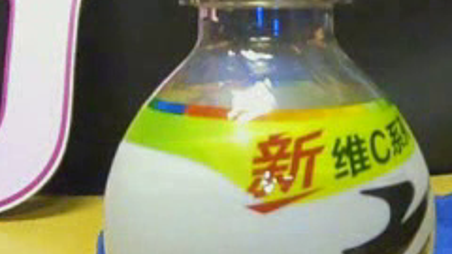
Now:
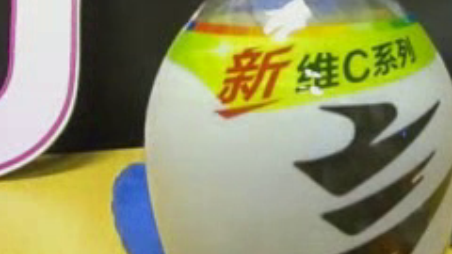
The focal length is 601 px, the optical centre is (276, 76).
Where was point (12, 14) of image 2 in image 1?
[7, 54]
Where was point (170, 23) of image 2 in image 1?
[165, 71]
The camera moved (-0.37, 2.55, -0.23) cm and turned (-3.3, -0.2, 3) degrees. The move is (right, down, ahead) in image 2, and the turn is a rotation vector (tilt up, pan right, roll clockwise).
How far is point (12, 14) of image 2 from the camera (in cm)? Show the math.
In image 1: (7, 54)
Lens distortion: too large to triangulate
Depth ≈ 54.4 cm
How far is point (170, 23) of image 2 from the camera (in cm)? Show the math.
In image 1: (165, 71)
Lens distortion: too large to triangulate
Depth ≈ 58.5 cm
